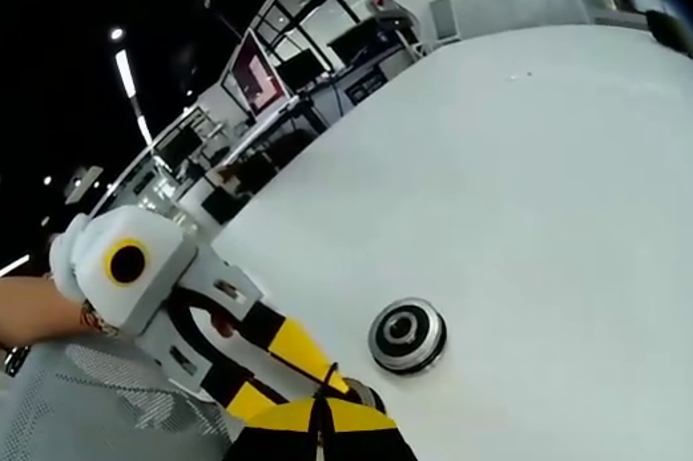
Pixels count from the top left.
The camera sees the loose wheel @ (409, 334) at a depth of 135 mm.
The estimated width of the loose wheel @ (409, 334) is 42 mm.
